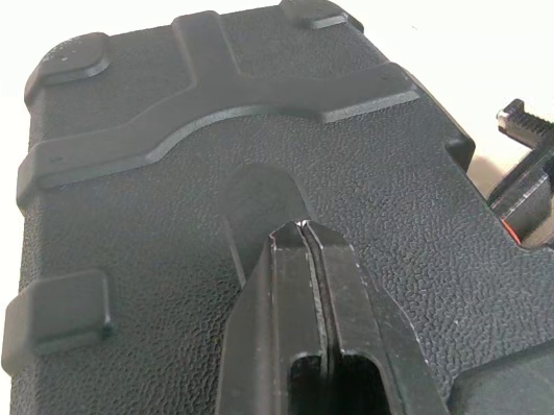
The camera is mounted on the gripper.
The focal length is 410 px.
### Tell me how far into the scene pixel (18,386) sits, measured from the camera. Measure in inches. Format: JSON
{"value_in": 3.4}

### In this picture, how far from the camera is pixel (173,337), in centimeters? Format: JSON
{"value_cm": 9.0}

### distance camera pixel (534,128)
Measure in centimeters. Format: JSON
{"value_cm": 16.5}

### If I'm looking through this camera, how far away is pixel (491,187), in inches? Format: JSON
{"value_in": 7.4}

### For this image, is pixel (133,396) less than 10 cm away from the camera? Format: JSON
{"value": true}

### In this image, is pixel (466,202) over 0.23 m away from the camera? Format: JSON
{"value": false}

